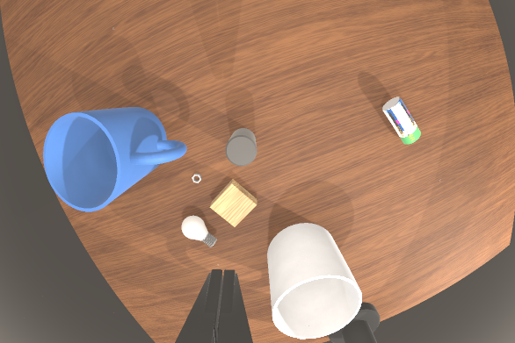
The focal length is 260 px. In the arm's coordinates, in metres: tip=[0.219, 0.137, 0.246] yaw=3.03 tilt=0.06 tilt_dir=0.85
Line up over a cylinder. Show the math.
Cylinder: pixel (241, 147)
Where the gripper would land: (238, 182)
Gap right in the image ≈ 0.006 m
Gap up in the image ≈ 0.051 m
Image right, in the arm's axes = (cos(yaw), sin(yaw)) = (cos(3.03), sin(3.03)) = (-0.994, 0.111)
Image up, in the arm's axes = (-sin(yaw), cos(yaw)) = (-0.111, -0.994)
Move = gap right · image right + gap up · image up = 0.006 · (-0.994, 0.111) + 0.051 · (-0.111, -0.994) = (-0.012, -0.050) m
New position = tip + move = (0.219, 0.137) + (-0.012, -0.050) = (0.207, 0.087) m
Length of the move = √((-0.012)² + (-0.050)²) = 0.051 m
Lined up already (within 0.02 m)? 0.051 ≥ 0.02, so no
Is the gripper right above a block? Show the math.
Block: pixel (234, 203)
Where the gripper would land: (238, 182)
Gap right in the image ≈ -0.004 m
Gap up in the image ≈ -0.018 m
Image right, in the arm's axes = (cos(yaw), sin(yaw)) = (cos(3.03), sin(3.03)) = (-0.994, 0.111)
Image up, in the arm's axes = (-sin(yaw), cos(yaw)) = (-0.111, -0.994)
Move = gap right · image right + gap up · image up = -0.004 · (-0.994, 0.111) + (-0.018) · (-0.111, -0.994) = (0.006, 0.017) m
New position = tip + move = (0.219, 0.137) + (0.006, 0.017) = (0.225, 0.154) m
Length of the move = √(0.006² + 0.017²) = 0.018 m
Lined up (within 0.02 m)? 0.018 < 0.02, so yes
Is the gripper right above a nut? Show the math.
Nut: pixel (196, 181)
Where the gripper would land: (238, 182)
Gap right in the image ≈ -0.048 m
Gap up in the image ≈ 0.003 m
Image right, in the arm's axes = (cos(yaw), sin(yaw)) = (cos(3.03), sin(3.03)) = (-0.994, 0.111)
Image up, in the arm's axes = (-sin(yaw), cos(yaw)) = (-0.111, -0.994)
Move = gap right · image right + gap up · image up = -0.048 · (-0.994, 0.111) + 0.003 · (-0.111, -0.994) = (0.047, -0.008) m
New position = tip + move = (0.219, 0.137) + (0.047, -0.008) = (0.266, 0.129) m
Length of the move = √(0.047² + (-0.008)²) = 0.048 m
Lined up (within 0.02 m)? 0.048 ≥ 0.02, so no
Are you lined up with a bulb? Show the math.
Bulb: pixel (197, 231)
Where the gripper would land: (238, 182)
Gap right in the image ≈ -0.046 m
Gap up in the image ≈ -0.049 m
Image right, in the arm's axes = (cos(yaw), sin(yaw)) = (cos(3.03), sin(3.03)) = (-0.994, 0.111)
Image up, in the arm's axes = (-sin(yaw), cos(yaw)) = (-0.111, -0.994)
Move = gap right · image right + gap up · image up = -0.046 · (-0.994, 0.111) + (-0.049) · (-0.111, -0.994) = (0.051, 0.044) m
New position = tip + move = (0.219, 0.137) + (0.051, 0.044) = (0.270, 0.181) m
Length of the move = √(0.051² + 0.044²) = 0.067 m
Lined up (within 0.02 m)? 0.067 ≥ 0.02, so no
